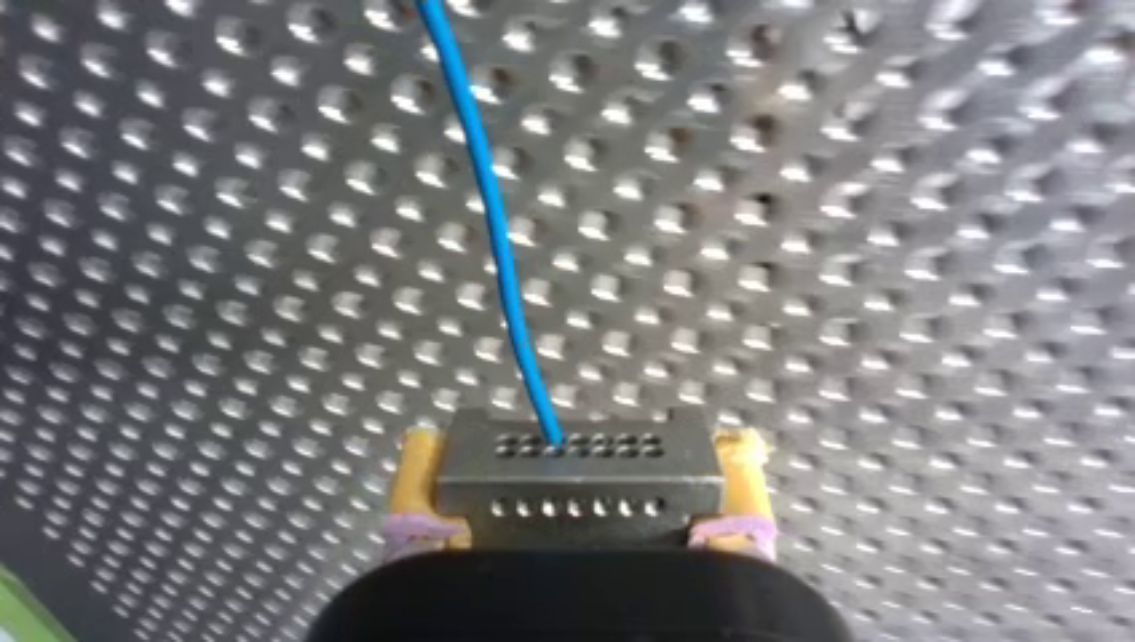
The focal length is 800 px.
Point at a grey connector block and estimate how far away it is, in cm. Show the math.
Position in the image: (608, 490)
Edge pixels: (437, 478), (721, 478)
Span in the image = 721 − 437 = 284 px
Actual span ≈ 3.9 cm
Depth = focal length × actual span ÷ span in the image = 800 × 3.9 ÷ 284 = 11.0 cm
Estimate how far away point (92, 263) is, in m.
0.252
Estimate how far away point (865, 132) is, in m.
0.182
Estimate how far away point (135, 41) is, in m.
0.200
